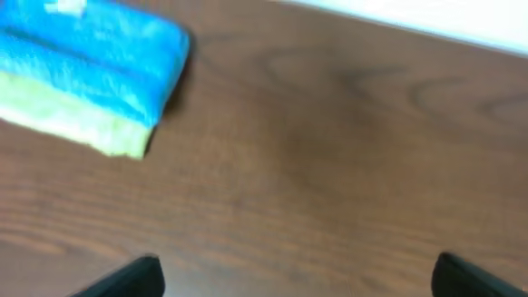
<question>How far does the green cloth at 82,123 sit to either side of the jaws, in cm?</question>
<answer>20.5 centimetres to the left</answer>
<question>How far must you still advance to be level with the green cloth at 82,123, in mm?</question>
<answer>201 millimetres</answer>
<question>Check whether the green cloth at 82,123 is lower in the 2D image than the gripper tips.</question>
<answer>no</answer>
